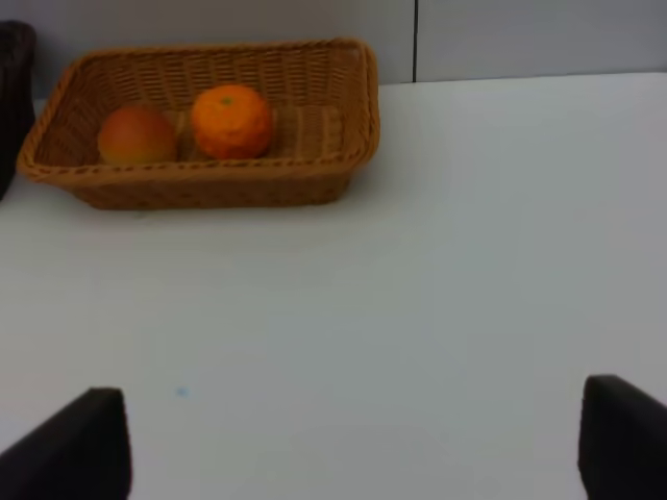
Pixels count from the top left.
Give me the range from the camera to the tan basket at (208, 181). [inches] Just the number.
20.3
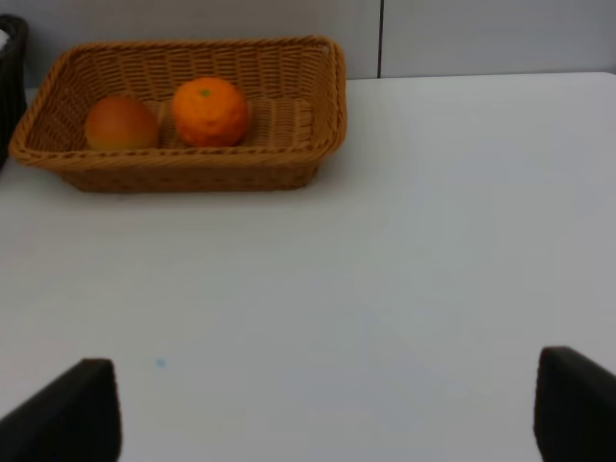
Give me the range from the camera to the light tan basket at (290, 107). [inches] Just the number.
25.6
